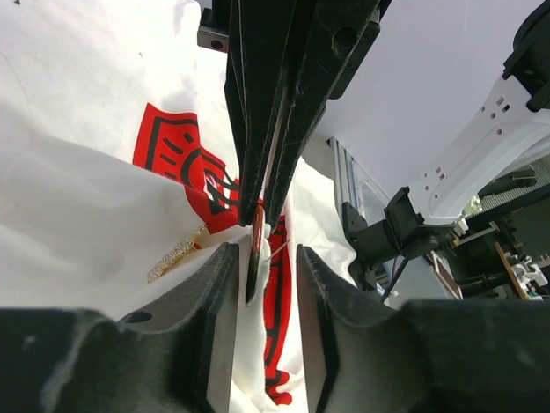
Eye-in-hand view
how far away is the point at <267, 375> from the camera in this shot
About 28.3 cm.
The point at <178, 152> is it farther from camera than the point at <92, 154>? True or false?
True.
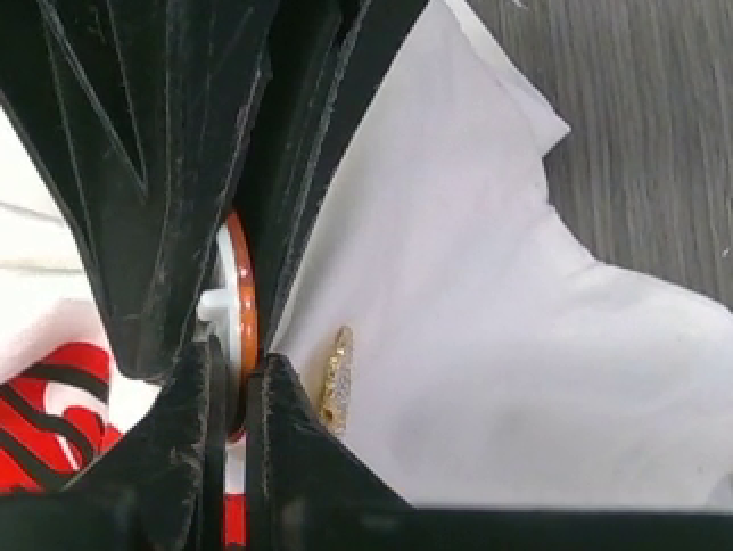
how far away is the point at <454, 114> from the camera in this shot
About 27.7 cm.
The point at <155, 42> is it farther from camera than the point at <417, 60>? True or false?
False.
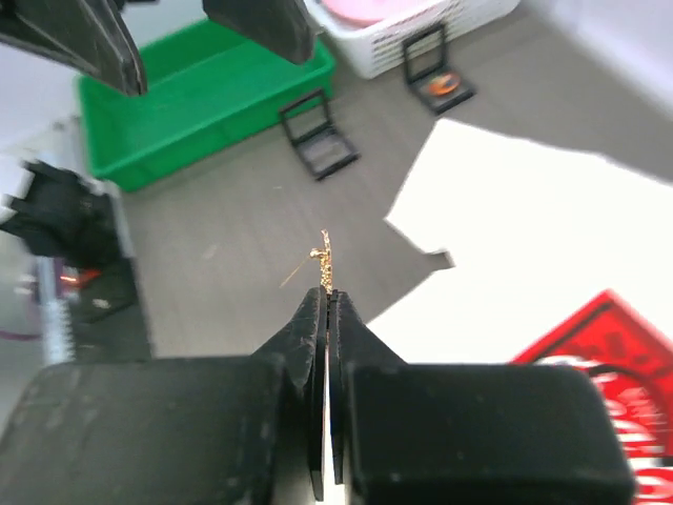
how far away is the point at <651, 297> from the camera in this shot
About 40.9 cm.
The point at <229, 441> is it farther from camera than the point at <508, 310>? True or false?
False.
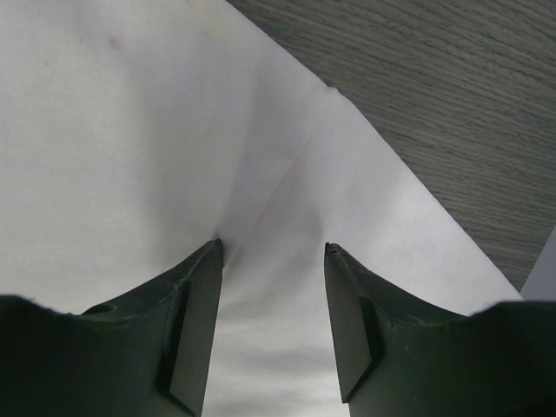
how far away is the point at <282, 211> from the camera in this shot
About 15.7 cm.
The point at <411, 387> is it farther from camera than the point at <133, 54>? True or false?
False.
